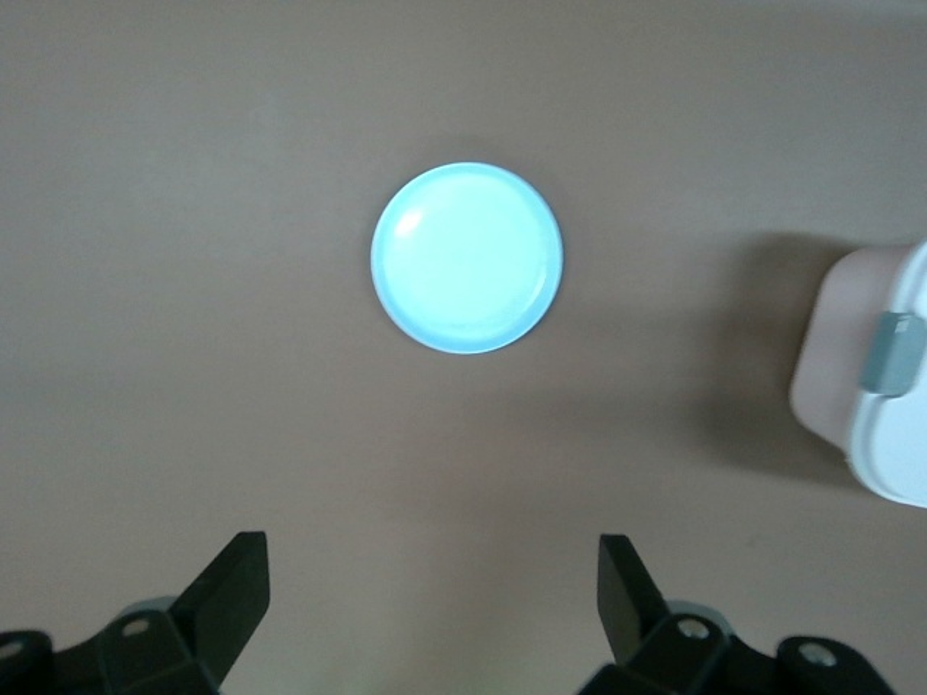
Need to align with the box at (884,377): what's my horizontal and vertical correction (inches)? Right by 13.3 inches, up by 0.8 inches
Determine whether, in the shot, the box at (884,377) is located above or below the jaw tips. Above
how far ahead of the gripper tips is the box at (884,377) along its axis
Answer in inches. 10.9 inches
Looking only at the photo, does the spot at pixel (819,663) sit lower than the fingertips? Yes
